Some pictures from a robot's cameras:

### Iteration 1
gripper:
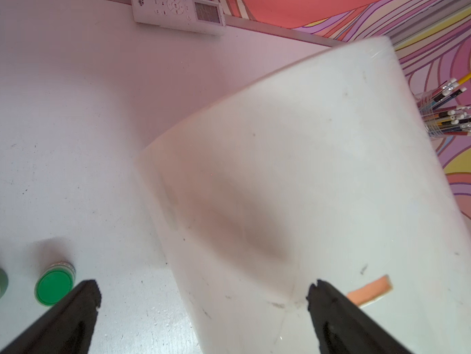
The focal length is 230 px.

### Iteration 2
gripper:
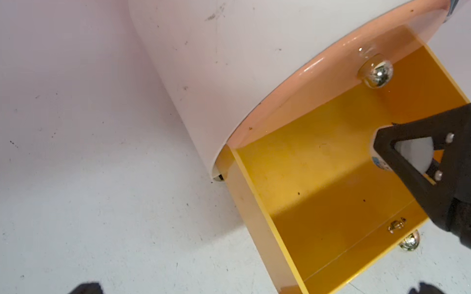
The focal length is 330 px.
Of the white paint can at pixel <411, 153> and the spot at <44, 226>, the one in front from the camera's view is the white paint can at pixel <411, 153>.
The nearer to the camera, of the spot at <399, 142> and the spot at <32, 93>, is the spot at <399, 142>.
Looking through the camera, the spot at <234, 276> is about 0.366 m away.
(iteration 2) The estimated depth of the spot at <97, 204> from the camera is 0.365 m.
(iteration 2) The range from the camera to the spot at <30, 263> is 0.339 m.
